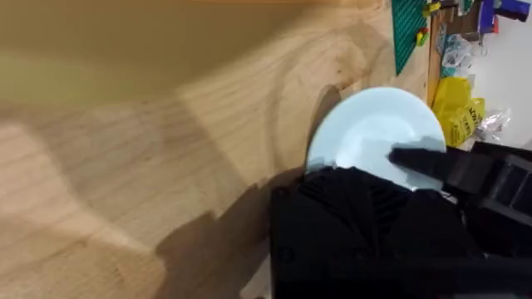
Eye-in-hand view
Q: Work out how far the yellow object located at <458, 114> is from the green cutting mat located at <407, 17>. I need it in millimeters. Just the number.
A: 1383
